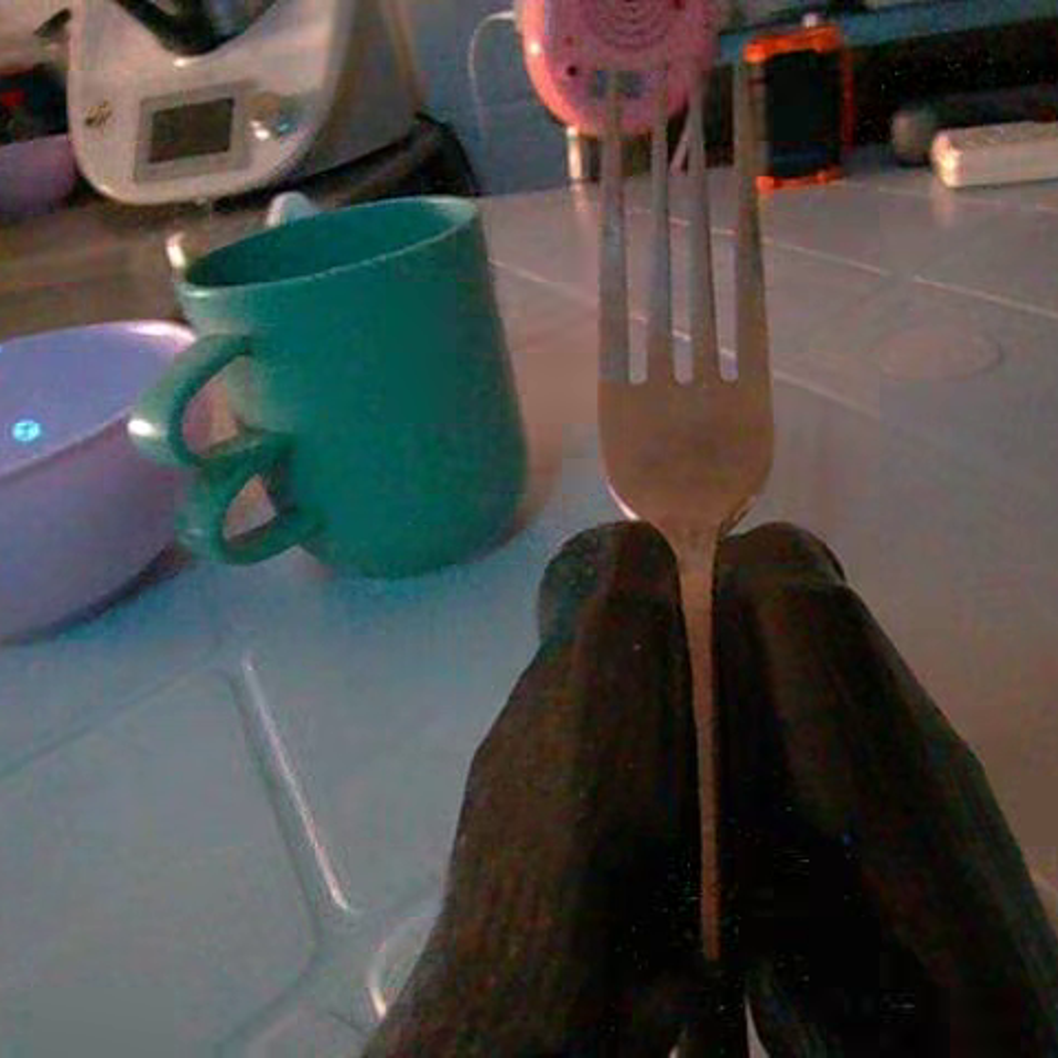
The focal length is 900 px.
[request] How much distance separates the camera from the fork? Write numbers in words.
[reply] Eleven centimetres.
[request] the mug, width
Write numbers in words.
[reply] Nine centimetres.
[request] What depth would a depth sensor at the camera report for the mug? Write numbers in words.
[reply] Twenty-one centimetres.
